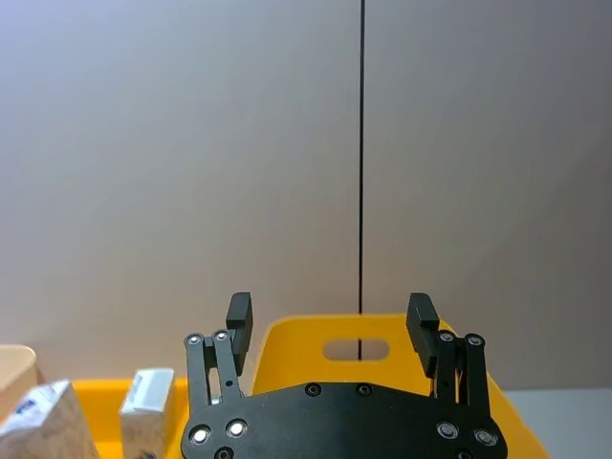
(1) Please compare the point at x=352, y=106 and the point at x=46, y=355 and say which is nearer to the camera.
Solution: point at x=352, y=106
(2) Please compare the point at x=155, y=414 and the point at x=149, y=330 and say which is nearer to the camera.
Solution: point at x=155, y=414
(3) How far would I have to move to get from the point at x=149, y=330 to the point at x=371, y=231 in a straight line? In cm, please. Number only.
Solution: 29.6
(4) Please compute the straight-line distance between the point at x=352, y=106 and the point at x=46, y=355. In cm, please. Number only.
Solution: 48.1
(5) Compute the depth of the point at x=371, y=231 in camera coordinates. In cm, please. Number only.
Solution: 43.4
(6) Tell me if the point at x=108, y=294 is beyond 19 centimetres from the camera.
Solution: Yes
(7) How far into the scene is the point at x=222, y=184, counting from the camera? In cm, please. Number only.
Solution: 42.0
